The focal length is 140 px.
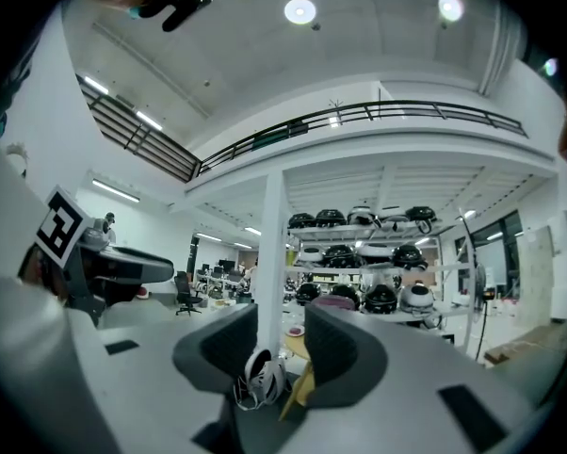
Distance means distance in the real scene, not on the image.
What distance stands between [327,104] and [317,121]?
4.467 ft

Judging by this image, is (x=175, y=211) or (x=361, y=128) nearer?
(x=361, y=128)

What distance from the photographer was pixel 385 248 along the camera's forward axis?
1111 millimetres

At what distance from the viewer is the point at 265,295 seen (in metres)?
1.376

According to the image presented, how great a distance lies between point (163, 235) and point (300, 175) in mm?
4114

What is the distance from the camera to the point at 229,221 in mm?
4105

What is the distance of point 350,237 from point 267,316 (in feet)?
4.553

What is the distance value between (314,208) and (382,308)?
2569 millimetres

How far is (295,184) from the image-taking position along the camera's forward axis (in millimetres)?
2510

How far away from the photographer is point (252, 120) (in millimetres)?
3378

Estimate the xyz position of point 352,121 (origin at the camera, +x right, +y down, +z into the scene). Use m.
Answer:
(1.081, -1.653, 1.829)

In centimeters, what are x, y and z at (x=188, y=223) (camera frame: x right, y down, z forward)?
(-309.5, -12.9, 415.2)

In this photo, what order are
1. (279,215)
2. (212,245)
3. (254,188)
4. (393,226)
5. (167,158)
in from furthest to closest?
(212,245) → (167,158) → (254,188) → (279,215) → (393,226)

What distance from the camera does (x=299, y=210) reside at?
3467mm

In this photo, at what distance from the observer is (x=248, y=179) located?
79.90 inches

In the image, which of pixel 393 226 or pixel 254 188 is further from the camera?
pixel 254 188

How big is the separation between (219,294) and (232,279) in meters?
0.797

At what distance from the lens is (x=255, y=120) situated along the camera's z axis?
11.087 ft

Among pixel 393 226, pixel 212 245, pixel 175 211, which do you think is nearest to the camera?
pixel 393 226

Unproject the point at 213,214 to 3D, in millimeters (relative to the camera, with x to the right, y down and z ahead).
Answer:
(-1900, -355, 3622)

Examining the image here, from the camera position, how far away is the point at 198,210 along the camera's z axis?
11.145 ft

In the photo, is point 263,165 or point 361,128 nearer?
point 361,128

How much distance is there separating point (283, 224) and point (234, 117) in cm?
384.5
